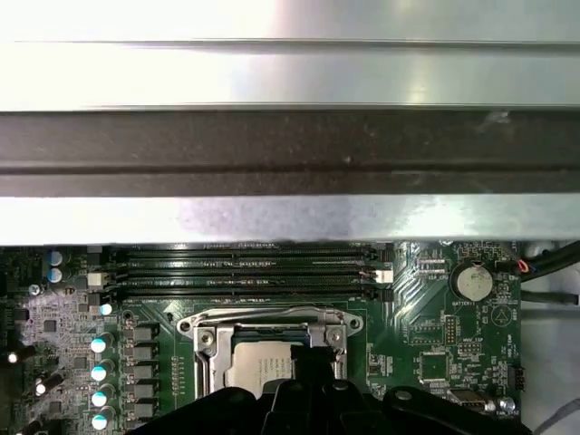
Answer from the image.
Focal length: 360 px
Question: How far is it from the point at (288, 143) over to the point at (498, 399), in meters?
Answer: My estimate is 0.225 m.

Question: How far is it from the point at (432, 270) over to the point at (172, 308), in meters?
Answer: My estimate is 0.147 m.

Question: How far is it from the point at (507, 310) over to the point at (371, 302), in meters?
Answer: My estimate is 0.079 m.

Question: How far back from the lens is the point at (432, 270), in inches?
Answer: 7.9 in.

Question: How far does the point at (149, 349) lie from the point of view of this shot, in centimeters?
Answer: Roughly 19.1 cm from the viewpoint.

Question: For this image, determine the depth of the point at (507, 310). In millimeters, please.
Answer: 203 mm.

